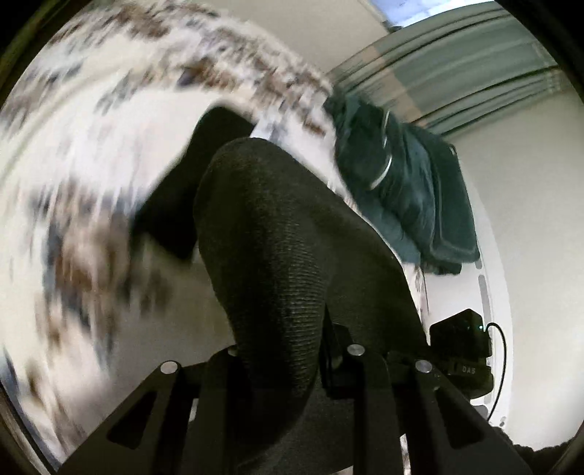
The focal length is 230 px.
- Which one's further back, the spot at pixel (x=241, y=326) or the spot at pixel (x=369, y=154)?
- the spot at pixel (x=369, y=154)
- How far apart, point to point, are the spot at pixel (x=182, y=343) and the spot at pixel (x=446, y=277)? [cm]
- 124.0 cm
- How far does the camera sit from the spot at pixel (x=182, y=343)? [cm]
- 24.0 cm
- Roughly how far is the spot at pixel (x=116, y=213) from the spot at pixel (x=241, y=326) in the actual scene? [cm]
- 25.3 cm
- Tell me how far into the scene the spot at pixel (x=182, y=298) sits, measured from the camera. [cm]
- 25.8 cm
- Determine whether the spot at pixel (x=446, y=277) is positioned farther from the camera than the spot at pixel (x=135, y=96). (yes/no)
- yes
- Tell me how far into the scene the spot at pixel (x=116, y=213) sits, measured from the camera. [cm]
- 21.9 cm
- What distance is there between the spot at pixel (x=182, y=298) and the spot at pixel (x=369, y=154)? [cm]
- 61.8 cm
